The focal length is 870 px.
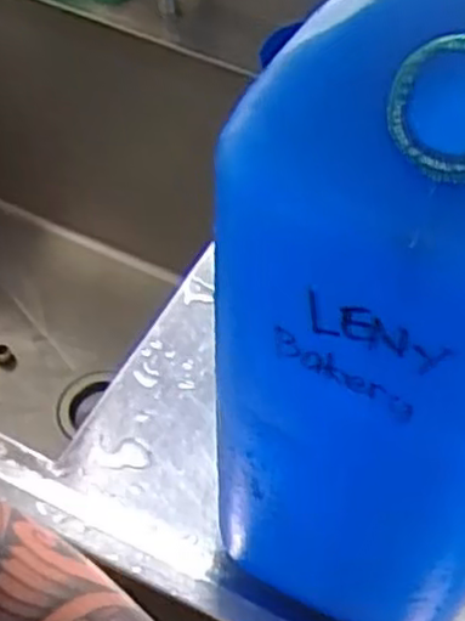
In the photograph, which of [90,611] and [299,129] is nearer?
[299,129]

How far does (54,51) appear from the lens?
38.99 inches

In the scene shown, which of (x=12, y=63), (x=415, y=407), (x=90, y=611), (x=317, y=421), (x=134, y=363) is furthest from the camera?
(x=12, y=63)

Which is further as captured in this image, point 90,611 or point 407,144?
point 90,611

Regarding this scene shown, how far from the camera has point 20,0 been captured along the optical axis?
95.5cm

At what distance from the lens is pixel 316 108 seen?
11.11 inches

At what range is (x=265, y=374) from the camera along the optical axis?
0.371 metres

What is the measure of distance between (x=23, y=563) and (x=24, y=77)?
0.753 metres

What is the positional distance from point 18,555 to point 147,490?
200 millimetres

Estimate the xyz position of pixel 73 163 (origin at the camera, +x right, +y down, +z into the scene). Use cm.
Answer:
(-20.2, -18.6, 112.4)

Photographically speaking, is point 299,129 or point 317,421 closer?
point 299,129

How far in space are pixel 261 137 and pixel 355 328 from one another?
7.5cm

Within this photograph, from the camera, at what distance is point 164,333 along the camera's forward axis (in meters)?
0.689

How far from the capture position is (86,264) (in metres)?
1.178

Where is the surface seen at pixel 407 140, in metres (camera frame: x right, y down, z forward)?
(0.049, -0.048, 0.246)

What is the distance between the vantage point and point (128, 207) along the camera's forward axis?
114.6cm

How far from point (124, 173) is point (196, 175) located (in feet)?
0.322

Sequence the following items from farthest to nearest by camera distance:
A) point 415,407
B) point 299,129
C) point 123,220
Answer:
point 123,220, point 415,407, point 299,129

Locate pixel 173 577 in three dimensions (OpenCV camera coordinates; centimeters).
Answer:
(-3.9, 17.5, 55.8)

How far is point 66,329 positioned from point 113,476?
0.618 metres

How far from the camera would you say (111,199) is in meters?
1.146

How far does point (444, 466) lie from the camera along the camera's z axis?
0.346 metres

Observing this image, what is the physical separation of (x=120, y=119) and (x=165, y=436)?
514 mm
